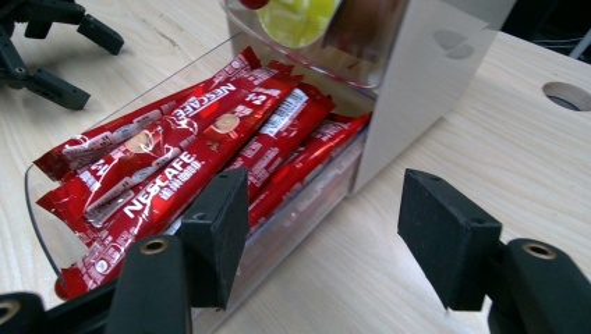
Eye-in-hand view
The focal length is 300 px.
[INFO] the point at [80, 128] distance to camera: 26.7 centimeters
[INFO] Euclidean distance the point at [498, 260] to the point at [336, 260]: 13.4 centimeters
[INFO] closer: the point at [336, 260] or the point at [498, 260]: the point at [498, 260]
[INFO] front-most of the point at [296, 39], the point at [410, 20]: the point at [410, 20]
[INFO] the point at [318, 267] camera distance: 19.3 centimeters
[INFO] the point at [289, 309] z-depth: 17.7 centimeters
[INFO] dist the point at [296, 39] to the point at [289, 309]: 15.1 centimeters
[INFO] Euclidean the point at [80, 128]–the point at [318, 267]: 24.0 centimeters
